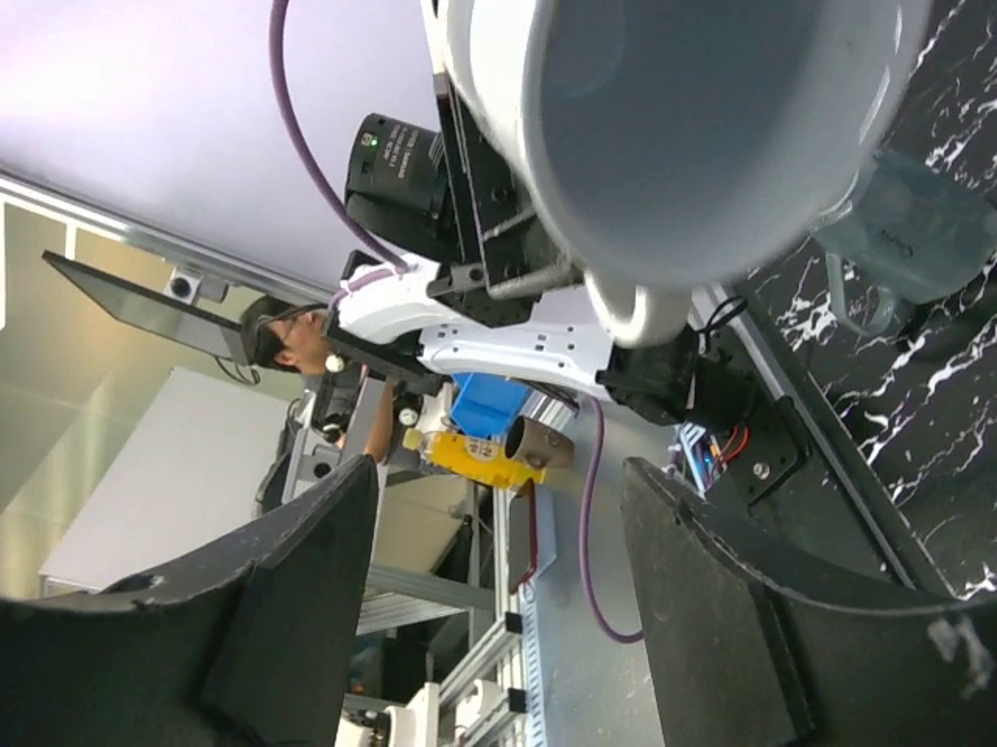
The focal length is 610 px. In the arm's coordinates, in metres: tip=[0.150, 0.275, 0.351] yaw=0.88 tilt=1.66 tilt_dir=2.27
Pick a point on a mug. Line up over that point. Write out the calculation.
Mug: at (679, 136)
Where the gripper would land: right of the picture
Gap right in the picture ≈ 0.076 m (measured in the arm's xy plane; from this camera angle, the point appears left of the landing spot)
Gap up in the picture ≈ 0.055 m
Picture right, in the arm's axes = (cos(yaw), sin(yaw)) = (cos(0.88), sin(0.88)) = (0.637, 0.771)
Picture up, in the arm's axes = (-sin(yaw), cos(yaw)) = (-0.771, 0.637)
Move = gap right × picture right + gap up × picture up = 0.076 × (0.637, 0.771) + 0.055 × (-0.771, 0.637) = (0.006, 0.094) m
Goal = tip + move = (0.150, 0.275) + (0.006, 0.094) = (0.156, 0.369) m
Length of the move = √(0.006² + 0.094²) = 0.094 m
Lined up before the move (within 0.02 m)? 0.094 ≥ 0.02, so no
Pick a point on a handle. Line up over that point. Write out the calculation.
Handle: at (877, 326)
Where the gripper would land: right of the picture
Gap right in the picture ≈ 0.003 m
Gap up in the picture ≈ 0.272 m
Picture right, in the arm's axes = (cos(yaw), sin(yaw)) = (cos(0.88), sin(0.88)) = (0.637, 0.771)
Picture up, in the arm's axes = (-sin(yaw), cos(yaw)) = (-0.771, 0.637)
Move = gap right × picture right + gap up × picture up = 0.003 × (0.637, 0.771) + 0.272 × (-0.771, 0.637) = (-0.208, 0.176) m
Goal = tip + move = (0.150, 0.275) + (-0.208, 0.176) = (-0.058, 0.451) m
Length of the move = √((-0.208)² + 0.176²) = 0.272 m
Lined up before the move (within 0.02 m)? 0.272 ≥ 0.02, so no
